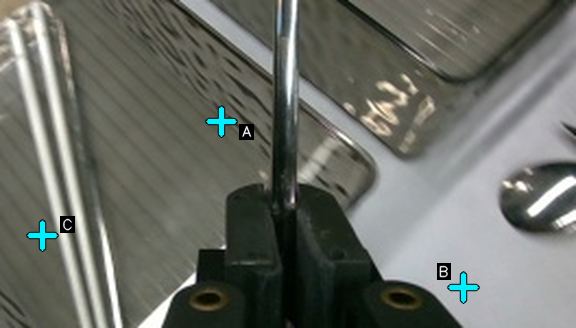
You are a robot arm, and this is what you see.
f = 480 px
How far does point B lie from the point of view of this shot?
Somewhere near 23.8 cm.
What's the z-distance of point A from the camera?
Roughly 27.2 cm.
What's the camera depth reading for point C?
Maybe 24.1 cm.
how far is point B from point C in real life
~21.9 cm
